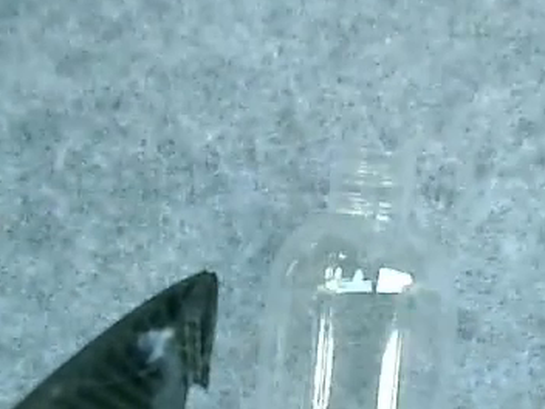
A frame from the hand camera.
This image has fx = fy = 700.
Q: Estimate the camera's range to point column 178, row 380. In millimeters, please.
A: 108 mm.
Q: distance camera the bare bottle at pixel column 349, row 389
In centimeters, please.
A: 17.8 cm.
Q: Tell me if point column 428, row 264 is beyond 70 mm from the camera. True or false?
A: True.
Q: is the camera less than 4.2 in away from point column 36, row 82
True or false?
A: False.
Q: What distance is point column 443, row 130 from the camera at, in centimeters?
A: 17.1 cm.
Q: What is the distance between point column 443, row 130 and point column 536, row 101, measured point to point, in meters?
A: 0.025 m.
